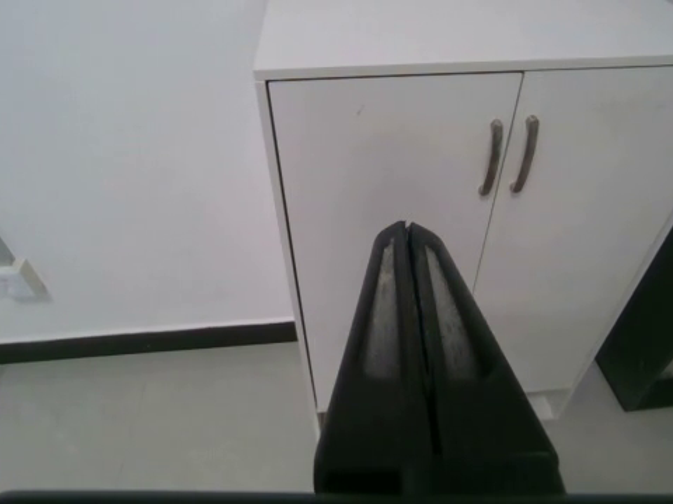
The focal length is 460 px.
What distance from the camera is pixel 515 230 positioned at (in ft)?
1.813

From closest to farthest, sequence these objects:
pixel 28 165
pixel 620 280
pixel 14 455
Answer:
1. pixel 620 280
2. pixel 28 165
3. pixel 14 455

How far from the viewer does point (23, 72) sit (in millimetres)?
675

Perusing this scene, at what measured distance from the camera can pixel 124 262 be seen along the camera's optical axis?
919 millimetres

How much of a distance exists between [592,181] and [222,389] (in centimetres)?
83.7

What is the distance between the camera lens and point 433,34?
0.449m

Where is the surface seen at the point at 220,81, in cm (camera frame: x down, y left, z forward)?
(-24.9, 16.7, 69.0)

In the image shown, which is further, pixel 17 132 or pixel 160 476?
pixel 160 476

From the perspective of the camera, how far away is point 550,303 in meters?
0.658

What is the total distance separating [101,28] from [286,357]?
0.721 meters

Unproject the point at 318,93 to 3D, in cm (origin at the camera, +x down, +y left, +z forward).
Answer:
(-14.2, 1.5, 41.6)

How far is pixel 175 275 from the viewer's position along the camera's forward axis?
3.114ft

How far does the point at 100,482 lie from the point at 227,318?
14.86 inches

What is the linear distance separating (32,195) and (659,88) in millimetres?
910

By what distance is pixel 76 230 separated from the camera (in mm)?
860

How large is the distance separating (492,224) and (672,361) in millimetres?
564

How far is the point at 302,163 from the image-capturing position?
463mm

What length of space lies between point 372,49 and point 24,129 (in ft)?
1.925

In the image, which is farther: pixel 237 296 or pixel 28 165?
pixel 237 296

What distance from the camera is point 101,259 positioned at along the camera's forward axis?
2.985ft

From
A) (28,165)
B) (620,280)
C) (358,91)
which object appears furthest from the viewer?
(28,165)

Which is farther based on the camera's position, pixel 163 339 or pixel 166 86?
pixel 163 339

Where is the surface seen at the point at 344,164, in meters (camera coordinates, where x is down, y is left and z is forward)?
(-0.089, -0.008, 0.469)
